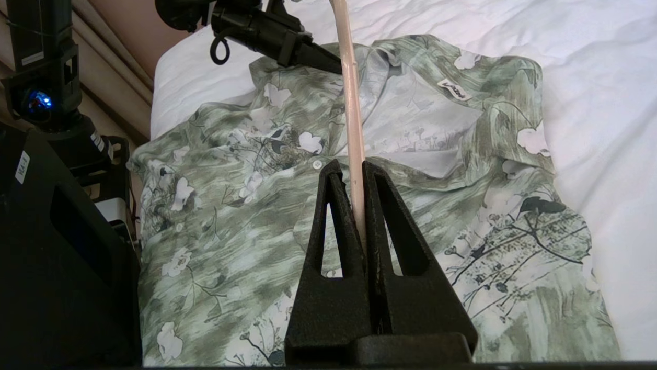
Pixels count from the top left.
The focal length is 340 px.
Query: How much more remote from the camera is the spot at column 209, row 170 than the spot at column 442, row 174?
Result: Depth difference is 13.6 centimeters.
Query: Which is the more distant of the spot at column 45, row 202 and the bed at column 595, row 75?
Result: The bed at column 595, row 75 is further.
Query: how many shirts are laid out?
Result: just one
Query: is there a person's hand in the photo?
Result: no, there isn't
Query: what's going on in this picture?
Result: a black gripper is holding a thin, light-colored stick above a green floral shirt spread out on white bedding, with other black robot parts on the left.
